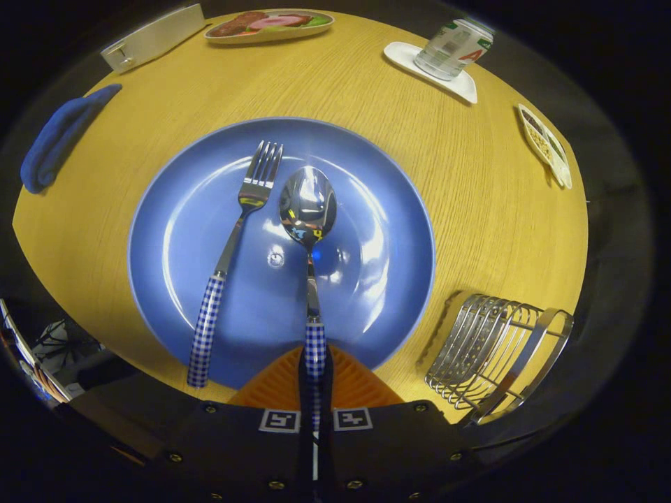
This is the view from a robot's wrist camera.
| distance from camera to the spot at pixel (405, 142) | 18 cm |
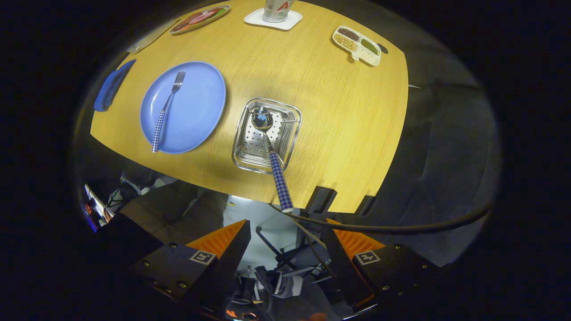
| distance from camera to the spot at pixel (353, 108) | 30 cm |
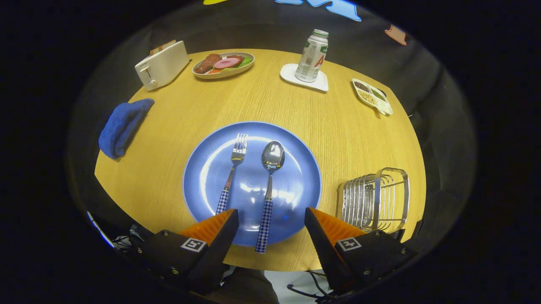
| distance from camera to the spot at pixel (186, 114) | 26 cm |
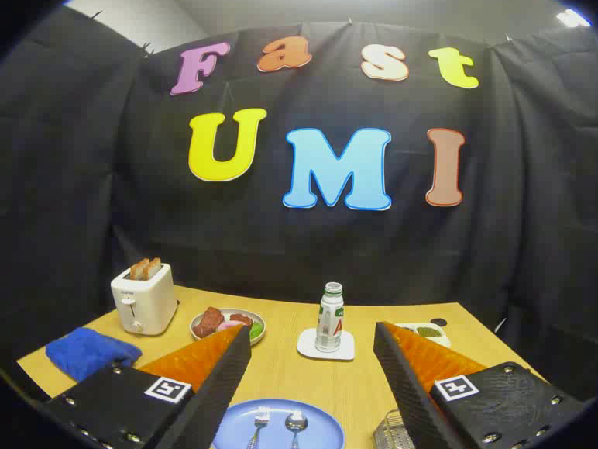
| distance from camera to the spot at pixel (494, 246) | 71 cm |
